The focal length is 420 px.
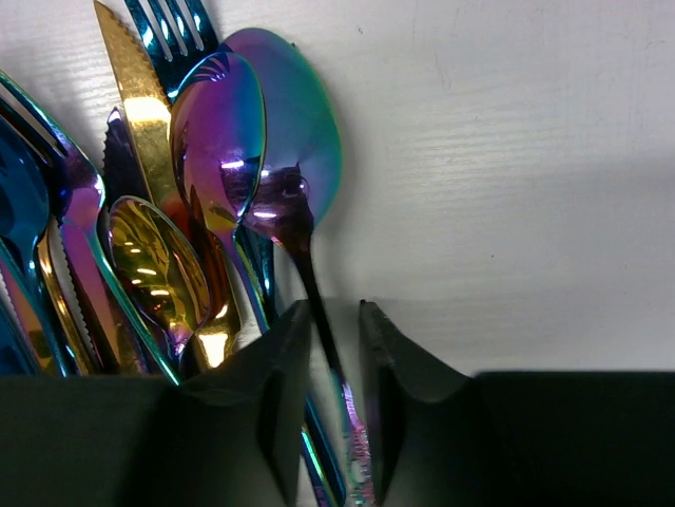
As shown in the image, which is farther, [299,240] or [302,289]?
[302,289]

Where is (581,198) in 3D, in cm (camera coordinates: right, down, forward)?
(8.2, -1.8, 13.6)

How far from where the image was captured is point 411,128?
135 mm

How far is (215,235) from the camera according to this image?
125 millimetres

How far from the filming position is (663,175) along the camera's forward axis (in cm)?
13.3

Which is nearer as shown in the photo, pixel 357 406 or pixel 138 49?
pixel 138 49

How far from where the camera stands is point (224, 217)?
0.121 m

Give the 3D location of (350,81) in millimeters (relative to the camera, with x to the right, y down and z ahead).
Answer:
(5, -54, 133)

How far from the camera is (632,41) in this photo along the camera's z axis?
0.411 feet

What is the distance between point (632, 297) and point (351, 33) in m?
0.130

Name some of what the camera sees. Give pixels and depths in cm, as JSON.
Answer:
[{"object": "purple spoon", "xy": [216, 127], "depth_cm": 11.6}, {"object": "blue fork", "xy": [169, 32], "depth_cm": 13.0}, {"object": "gold spoon", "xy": [158, 264], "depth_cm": 13.2}, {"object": "teal-and-purple spoon", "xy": [301, 127], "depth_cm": 11.6}, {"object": "gold knife", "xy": [132, 95], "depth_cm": 13.5}]

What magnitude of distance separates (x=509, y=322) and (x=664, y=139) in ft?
0.250

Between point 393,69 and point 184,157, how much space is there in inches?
2.78

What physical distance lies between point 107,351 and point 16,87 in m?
0.095

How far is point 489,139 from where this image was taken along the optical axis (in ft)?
0.440

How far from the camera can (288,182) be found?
0.116 metres

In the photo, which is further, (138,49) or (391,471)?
(138,49)

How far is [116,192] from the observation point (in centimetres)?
14.2
